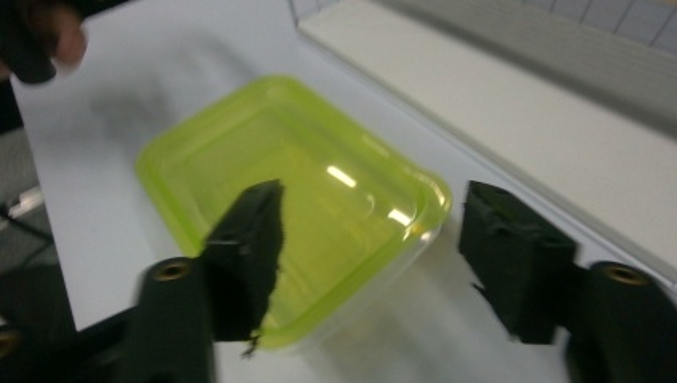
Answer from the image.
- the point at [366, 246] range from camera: 20 cm
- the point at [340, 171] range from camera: 24 cm
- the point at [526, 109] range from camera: 23 cm
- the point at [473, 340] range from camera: 17 cm
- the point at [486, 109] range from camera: 24 cm
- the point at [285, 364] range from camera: 17 cm
